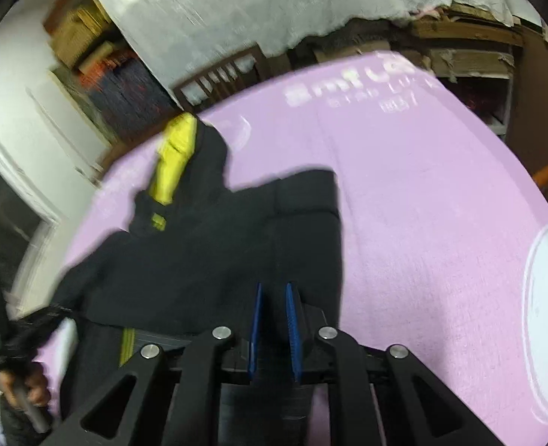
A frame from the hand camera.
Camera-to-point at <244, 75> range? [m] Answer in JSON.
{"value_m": 0.787}
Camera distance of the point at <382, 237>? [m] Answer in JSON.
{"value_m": 0.155}
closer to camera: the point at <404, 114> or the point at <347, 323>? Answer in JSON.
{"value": "point at <347, 323>"}
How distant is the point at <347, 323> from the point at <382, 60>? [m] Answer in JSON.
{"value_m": 0.468}
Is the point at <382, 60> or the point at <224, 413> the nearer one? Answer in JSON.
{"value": "point at <224, 413>"}
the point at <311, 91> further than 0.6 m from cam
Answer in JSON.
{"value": false}
